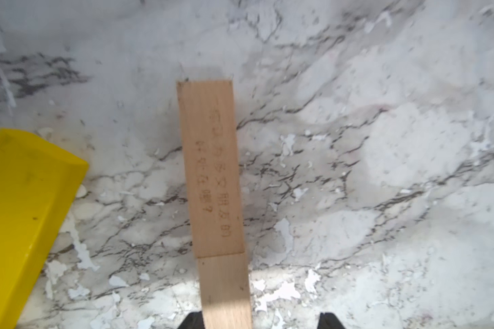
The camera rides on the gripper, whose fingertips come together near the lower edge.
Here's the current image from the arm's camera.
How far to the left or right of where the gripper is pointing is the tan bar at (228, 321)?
About 1.4 centimetres left, I think.

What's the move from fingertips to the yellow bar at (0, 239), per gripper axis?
That's 11.1 centimetres left, 2.7 centimetres up and 1.7 centimetres forward.

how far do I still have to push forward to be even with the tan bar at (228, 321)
1.1 centimetres ahead.

